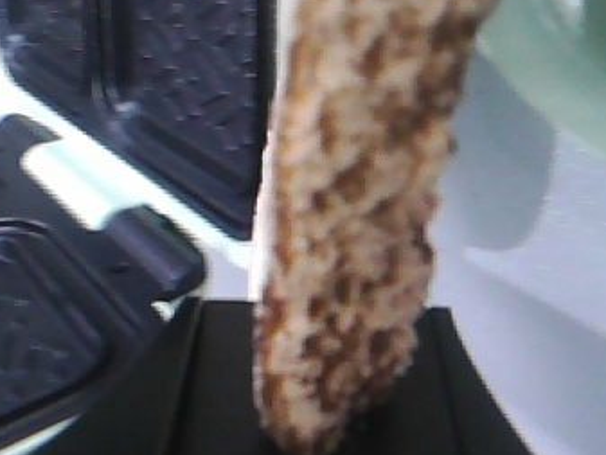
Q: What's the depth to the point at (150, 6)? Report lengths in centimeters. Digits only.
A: 29.5
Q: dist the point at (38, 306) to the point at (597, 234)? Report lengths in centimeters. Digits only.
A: 16.3
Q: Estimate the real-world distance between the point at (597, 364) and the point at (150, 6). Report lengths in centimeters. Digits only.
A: 18.0
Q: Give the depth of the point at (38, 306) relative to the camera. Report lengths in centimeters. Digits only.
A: 27.1
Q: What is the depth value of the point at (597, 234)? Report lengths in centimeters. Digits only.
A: 22.8
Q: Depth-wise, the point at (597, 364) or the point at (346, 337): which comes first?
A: point at (346, 337)
